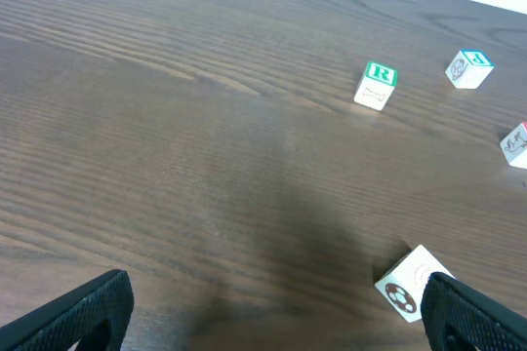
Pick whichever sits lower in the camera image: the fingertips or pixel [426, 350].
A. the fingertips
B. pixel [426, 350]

B

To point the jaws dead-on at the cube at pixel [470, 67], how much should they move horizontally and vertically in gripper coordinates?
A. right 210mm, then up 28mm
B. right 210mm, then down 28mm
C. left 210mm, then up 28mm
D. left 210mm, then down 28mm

A

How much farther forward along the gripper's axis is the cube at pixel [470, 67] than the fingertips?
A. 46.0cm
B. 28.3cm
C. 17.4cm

B

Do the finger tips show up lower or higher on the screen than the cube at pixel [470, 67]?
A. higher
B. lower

B

